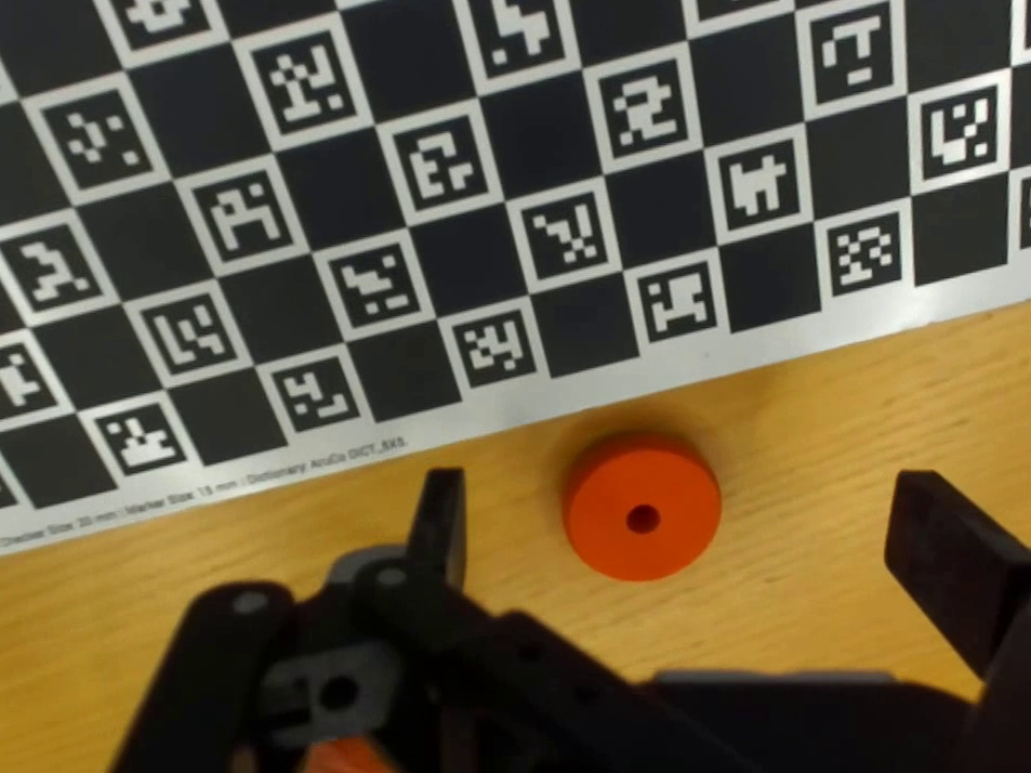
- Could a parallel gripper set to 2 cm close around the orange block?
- Nope.
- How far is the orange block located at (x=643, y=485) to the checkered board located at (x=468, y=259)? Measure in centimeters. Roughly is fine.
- That's roughly 7 cm.
